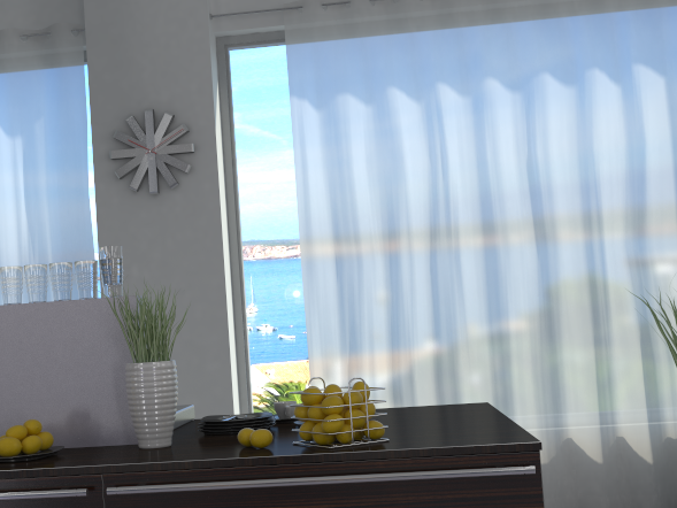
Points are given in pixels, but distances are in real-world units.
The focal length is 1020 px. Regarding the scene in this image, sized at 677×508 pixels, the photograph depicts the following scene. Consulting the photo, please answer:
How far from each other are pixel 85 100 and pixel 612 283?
3.29 metres

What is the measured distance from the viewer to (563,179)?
595cm

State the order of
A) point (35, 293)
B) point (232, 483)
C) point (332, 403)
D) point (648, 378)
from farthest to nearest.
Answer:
point (648, 378)
point (35, 293)
point (332, 403)
point (232, 483)

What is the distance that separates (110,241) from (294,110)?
1341 mm

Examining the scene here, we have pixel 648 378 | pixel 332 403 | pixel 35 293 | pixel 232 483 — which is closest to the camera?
pixel 232 483

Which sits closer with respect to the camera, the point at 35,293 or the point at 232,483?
the point at 232,483

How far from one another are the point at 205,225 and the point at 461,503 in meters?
3.70

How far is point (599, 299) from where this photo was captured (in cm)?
591

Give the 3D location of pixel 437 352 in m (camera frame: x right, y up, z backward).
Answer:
(0.56, -0.56, -5.89)

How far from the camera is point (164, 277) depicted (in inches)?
234

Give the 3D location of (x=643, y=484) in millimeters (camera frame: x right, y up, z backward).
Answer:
(1689, -1285, -5787)

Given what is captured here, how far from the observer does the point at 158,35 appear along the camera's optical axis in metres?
6.04

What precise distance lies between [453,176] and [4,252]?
2742mm

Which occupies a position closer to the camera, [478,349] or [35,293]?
[35,293]

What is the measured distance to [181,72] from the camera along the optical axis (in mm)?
6018

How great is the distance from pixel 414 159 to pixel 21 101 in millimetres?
2401

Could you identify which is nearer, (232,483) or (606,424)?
(232,483)

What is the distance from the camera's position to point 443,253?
595 cm

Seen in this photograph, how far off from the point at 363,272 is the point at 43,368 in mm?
3144

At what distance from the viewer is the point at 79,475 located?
8.36 feet

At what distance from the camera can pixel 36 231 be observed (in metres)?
6.07

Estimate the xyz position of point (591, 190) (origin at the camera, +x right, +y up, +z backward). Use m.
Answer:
(1.44, 0.36, -5.96)

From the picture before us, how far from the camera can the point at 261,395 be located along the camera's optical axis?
6.15 metres
